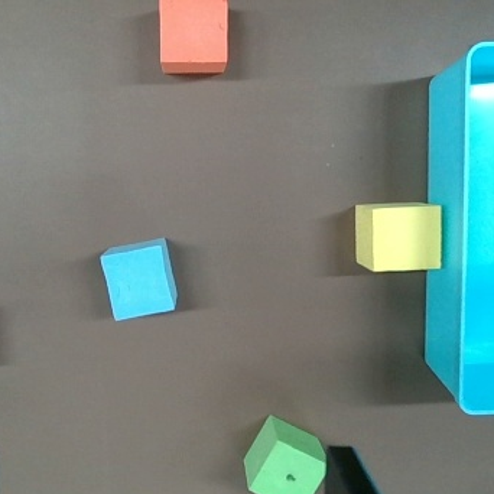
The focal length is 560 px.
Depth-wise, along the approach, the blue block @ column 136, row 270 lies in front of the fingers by 0.357 meters.
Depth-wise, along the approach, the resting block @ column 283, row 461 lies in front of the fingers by 0.363 meters.
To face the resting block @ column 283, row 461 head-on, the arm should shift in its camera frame down.
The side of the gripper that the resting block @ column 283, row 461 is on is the right.
